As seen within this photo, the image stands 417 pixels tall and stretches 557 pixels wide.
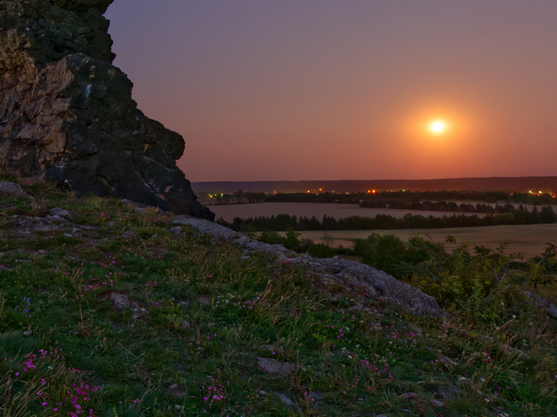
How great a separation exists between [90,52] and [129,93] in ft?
12.5

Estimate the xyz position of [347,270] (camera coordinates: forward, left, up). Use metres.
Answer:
(13.36, -1.48, -1.47)

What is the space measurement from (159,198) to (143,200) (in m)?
1.01

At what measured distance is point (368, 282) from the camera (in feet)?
42.4

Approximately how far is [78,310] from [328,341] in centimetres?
389

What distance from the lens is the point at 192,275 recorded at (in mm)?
9643

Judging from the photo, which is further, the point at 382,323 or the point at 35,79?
the point at 35,79

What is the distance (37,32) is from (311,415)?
2214 centimetres

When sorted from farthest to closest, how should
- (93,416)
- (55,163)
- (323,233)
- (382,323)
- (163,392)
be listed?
(323,233) → (55,163) → (382,323) → (163,392) → (93,416)

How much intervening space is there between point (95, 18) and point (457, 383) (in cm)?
2397

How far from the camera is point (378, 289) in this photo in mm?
12754

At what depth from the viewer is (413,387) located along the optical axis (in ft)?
24.6

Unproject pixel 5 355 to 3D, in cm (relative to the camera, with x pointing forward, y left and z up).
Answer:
(512, 315, -167)

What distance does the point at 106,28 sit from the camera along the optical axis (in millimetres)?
24327

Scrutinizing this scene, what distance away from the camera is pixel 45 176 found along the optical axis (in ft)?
58.9

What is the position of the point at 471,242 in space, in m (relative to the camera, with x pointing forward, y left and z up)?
(18.81, -6.16, -0.92)

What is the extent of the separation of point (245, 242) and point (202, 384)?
820 centimetres

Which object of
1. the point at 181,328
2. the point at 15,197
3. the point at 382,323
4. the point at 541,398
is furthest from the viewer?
the point at 15,197

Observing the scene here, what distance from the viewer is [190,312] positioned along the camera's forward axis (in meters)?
7.81

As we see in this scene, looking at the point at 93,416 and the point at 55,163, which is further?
the point at 55,163

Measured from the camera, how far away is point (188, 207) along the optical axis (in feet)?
74.2

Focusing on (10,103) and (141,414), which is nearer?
(141,414)

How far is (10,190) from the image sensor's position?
48.5 ft
